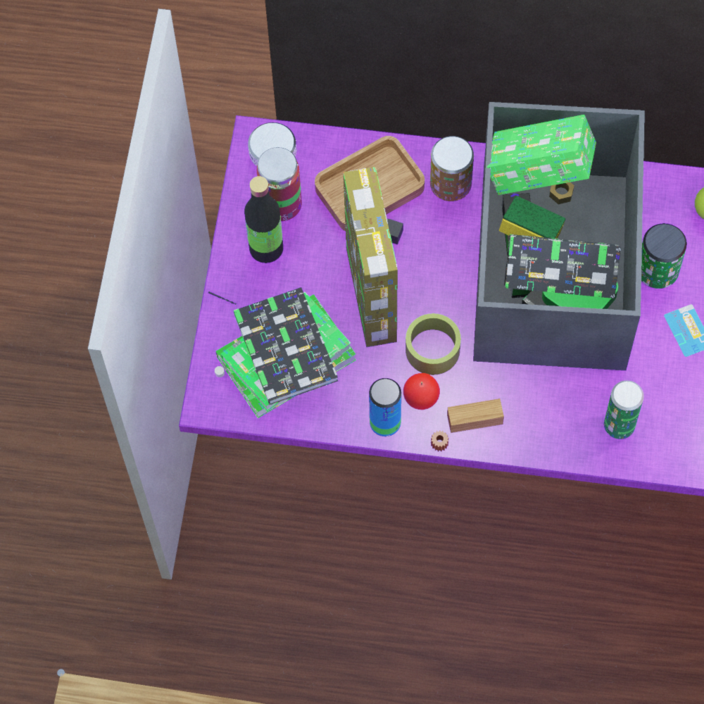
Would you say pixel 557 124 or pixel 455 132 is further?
pixel 455 132

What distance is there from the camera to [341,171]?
12.154ft

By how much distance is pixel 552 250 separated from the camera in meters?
3.44

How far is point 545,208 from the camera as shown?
3.67 meters

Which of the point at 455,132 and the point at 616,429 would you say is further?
the point at 455,132

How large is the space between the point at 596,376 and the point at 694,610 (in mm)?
905

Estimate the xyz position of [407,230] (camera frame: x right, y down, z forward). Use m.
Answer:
(0.098, -0.213, 3.659)

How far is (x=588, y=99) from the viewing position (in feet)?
13.80

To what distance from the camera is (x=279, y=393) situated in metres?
3.46

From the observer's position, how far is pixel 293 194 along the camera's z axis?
3597 millimetres

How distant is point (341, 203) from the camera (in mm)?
3680

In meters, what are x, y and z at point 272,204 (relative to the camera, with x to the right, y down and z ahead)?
(-0.134, -0.247, 3.494)

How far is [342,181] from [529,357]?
1.559 feet

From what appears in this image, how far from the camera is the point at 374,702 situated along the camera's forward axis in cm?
418.4

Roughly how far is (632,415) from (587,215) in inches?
17.09

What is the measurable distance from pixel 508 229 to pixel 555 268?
0.16 metres

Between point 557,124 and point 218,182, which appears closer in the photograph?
point 557,124
